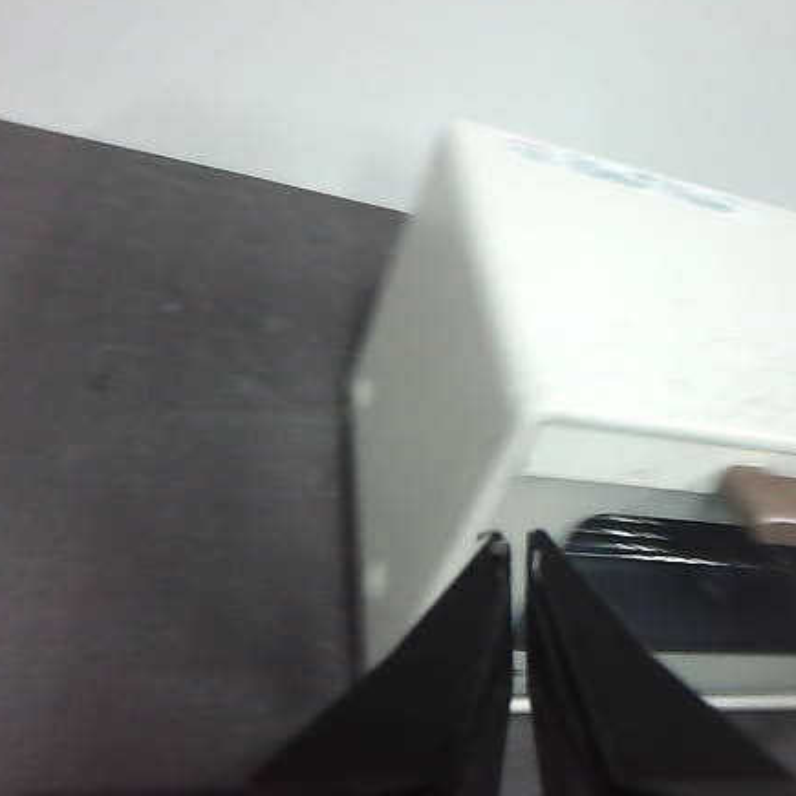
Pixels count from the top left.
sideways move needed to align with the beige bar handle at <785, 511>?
0.086 m right, approximately.
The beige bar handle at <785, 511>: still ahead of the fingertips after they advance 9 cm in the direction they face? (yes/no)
yes
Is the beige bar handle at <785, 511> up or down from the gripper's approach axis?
It's down in the gripper's frame.
